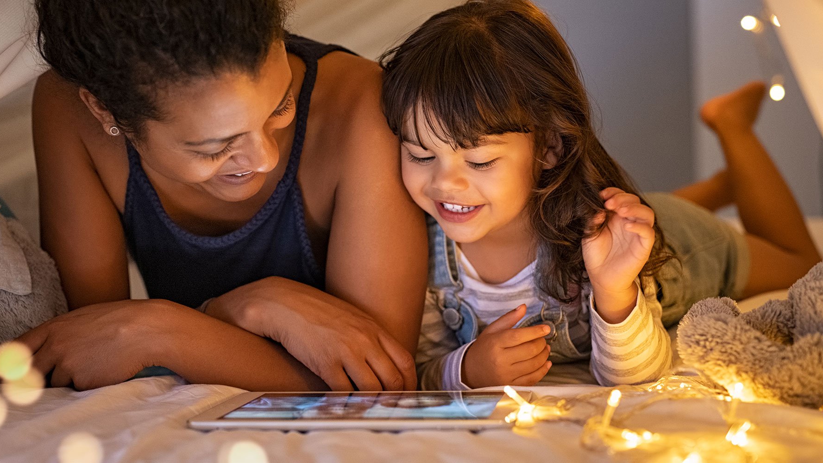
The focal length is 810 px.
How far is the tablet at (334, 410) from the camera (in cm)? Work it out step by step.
Opposite edges: (203, 412), (515, 410)
True size ≈ 30.3 cm
Size in the image = √((515 - 203)² + (412 - 410)²) = 312 px
Depth = focal length · true size / size in the image = 810 · 30.3 / 312 = 78.7 cm
